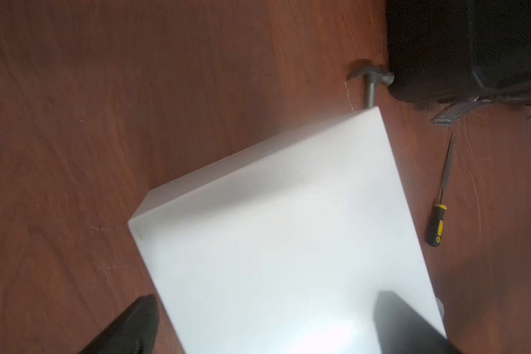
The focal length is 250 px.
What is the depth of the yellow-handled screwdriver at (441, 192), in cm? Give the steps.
Real size ≈ 17.5 cm
Opposite edges: (432, 245), (453, 133)
Apparent size = √((453 - 432)² + (245 - 133)²) = 114 px
Distance = focal length × real size / apparent size = 250 × 17.5 / 114 = 38.4 cm
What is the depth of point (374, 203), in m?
0.164
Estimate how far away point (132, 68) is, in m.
0.236
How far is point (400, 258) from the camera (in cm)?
17.1
